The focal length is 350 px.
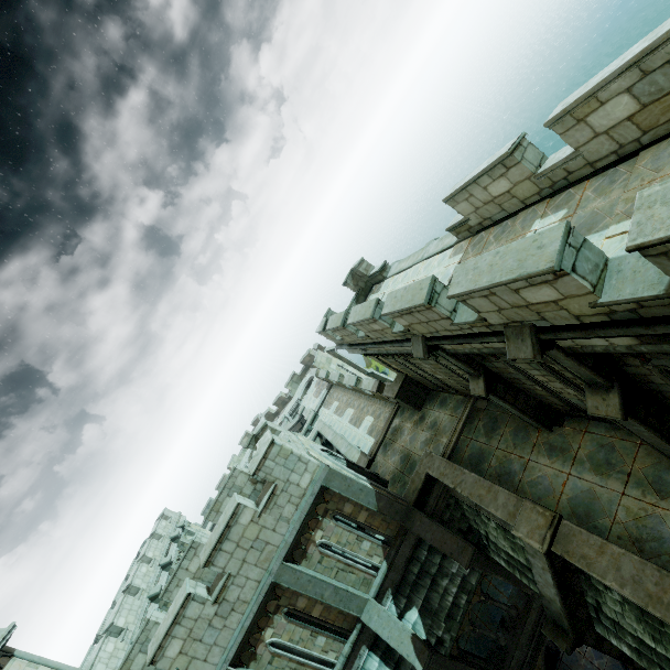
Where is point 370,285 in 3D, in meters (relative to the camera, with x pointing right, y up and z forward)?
(1.75, 2.39, 17.19)

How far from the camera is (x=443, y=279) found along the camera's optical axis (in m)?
10.1

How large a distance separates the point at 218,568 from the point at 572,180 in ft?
44.3

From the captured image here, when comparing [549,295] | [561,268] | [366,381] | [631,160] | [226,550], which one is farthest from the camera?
[366,381]

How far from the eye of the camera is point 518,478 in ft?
33.3

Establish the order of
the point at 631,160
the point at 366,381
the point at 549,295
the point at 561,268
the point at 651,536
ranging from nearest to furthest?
the point at 561,268 → the point at 549,295 → the point at 631,160 → the point at 651,536 → the point at 366,381

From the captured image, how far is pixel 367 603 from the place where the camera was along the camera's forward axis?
1177 cm

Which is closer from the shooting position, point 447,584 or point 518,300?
point 518,300

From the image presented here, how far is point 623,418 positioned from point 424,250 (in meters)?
8.38

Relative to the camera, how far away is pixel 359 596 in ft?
38.4

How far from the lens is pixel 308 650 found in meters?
11.4

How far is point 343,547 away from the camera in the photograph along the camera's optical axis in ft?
39.1

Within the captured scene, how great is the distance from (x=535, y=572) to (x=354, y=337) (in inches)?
338

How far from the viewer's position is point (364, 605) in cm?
1174

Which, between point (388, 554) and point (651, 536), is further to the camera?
point (388, 554)

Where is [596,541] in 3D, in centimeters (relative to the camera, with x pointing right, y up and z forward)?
(524, -414, 704)

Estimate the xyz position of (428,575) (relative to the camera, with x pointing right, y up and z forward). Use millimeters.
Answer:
(3155, -8163, 11963)

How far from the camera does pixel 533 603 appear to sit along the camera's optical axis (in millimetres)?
12231

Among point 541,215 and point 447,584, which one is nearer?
point 541,215

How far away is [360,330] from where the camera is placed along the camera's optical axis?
11.9 m

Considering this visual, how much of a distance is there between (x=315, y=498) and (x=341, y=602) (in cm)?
343

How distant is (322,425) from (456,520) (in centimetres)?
1545

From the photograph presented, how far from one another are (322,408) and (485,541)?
68.2 ft
